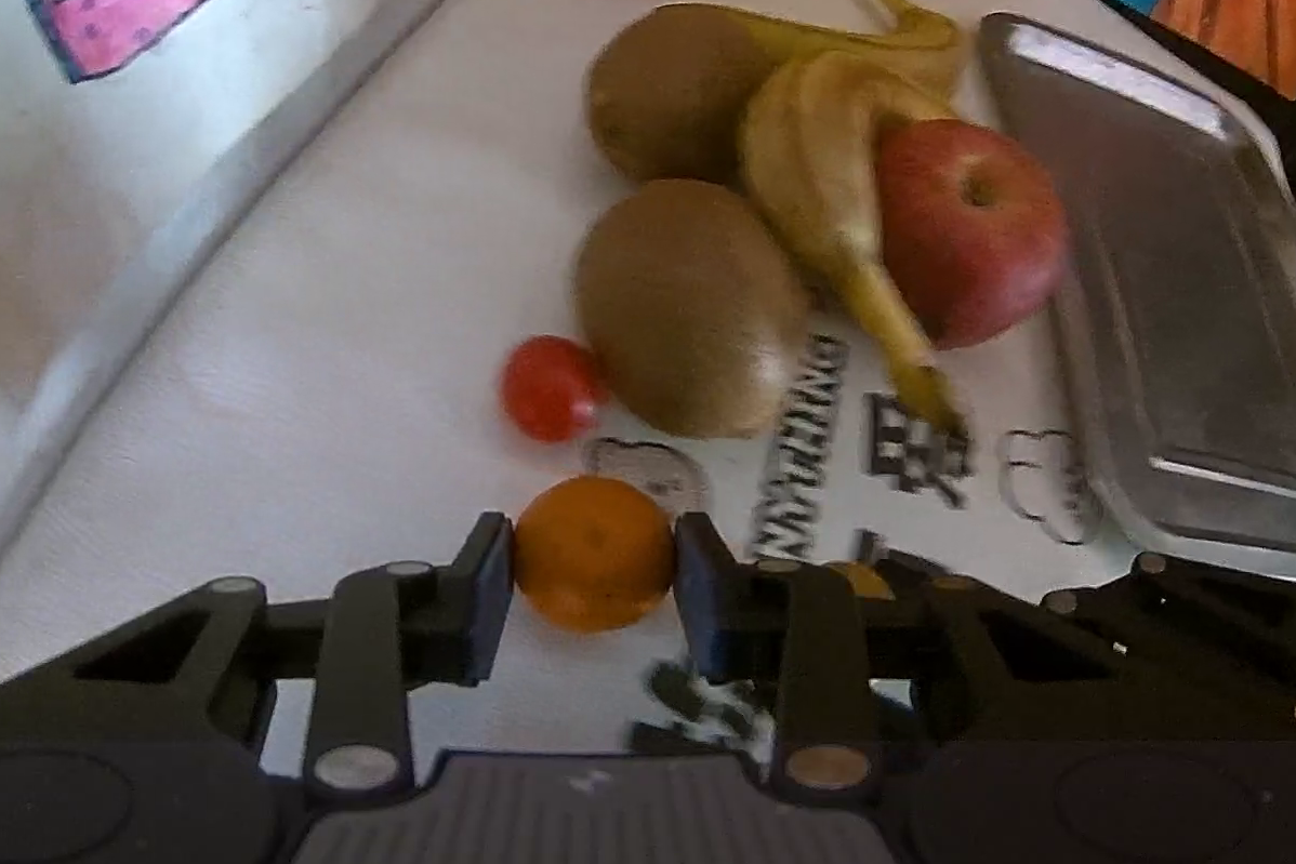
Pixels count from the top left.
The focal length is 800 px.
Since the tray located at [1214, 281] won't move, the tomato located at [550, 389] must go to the right in the image to meet it.
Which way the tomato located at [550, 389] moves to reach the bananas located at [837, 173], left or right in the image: right.
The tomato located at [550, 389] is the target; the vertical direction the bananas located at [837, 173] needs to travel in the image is down.
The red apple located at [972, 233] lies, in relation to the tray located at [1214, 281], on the left side of it in the image.
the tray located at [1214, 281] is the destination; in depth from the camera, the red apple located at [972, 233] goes farther
